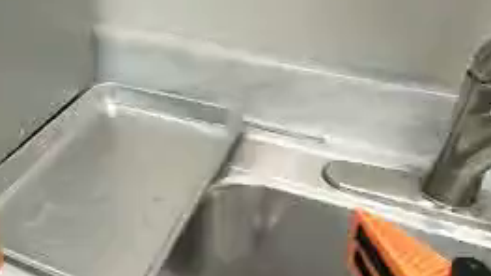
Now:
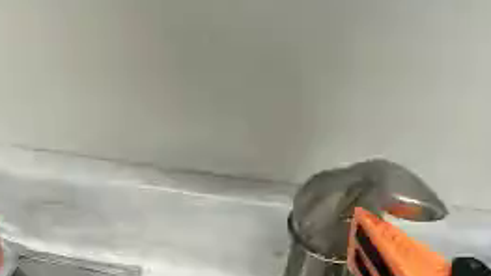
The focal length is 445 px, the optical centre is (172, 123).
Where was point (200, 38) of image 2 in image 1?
out of view
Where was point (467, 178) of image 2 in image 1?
out of view
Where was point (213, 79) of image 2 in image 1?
out of view
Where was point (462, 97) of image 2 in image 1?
out of view
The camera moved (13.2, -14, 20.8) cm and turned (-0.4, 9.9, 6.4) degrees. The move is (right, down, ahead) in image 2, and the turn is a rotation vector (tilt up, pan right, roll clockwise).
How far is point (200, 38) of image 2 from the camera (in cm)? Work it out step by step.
Same point in image 1: out of view, so can't triangulate
Estimated depth ≈ 32.6 cm
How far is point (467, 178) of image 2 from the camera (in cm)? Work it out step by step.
Same point in image 1: out of view, so can't triangulate
Estimated depth ≈ 35.0 cm
